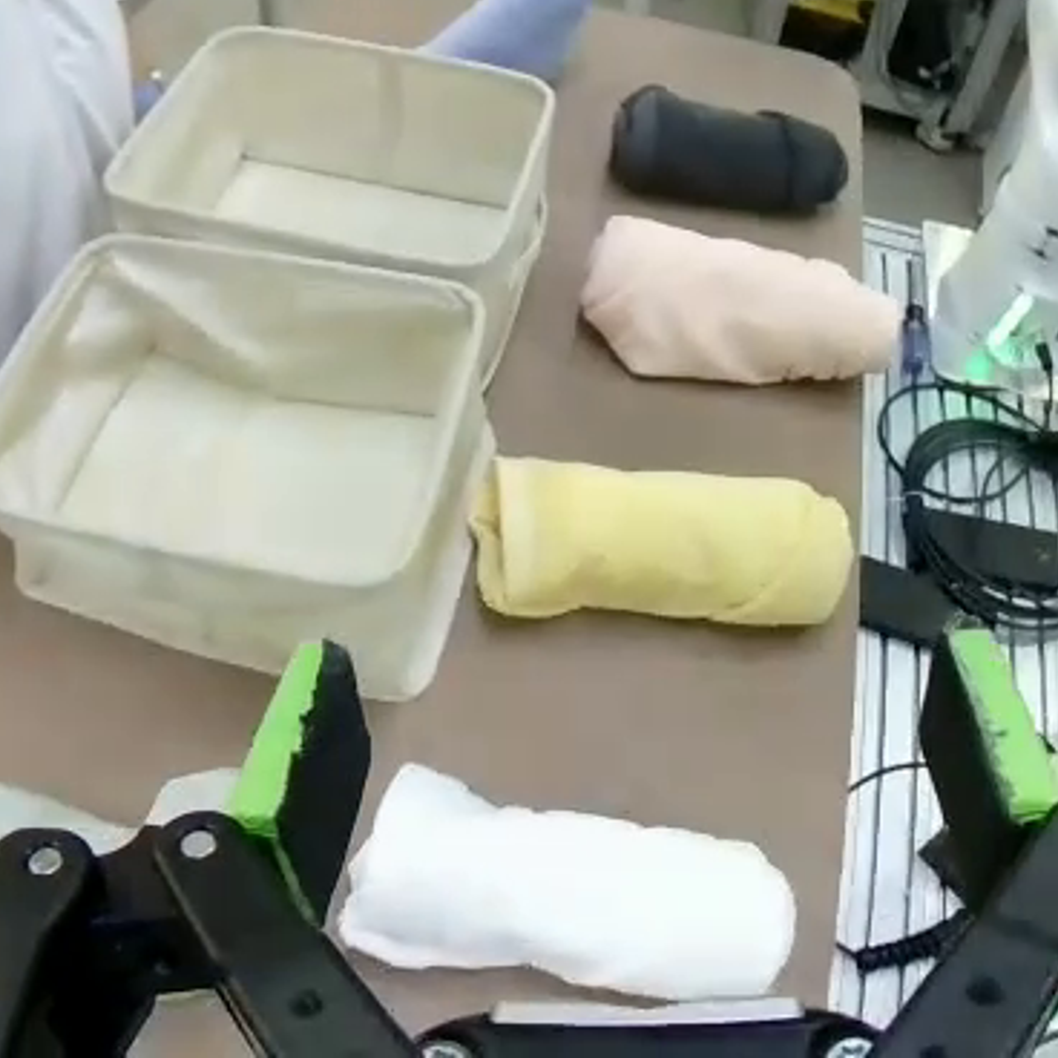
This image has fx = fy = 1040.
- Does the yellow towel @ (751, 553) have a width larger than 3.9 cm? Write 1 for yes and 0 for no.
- 1
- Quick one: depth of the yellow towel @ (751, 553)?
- approximately 61.1 cm
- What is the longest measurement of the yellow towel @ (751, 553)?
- approximately 23.4 cm
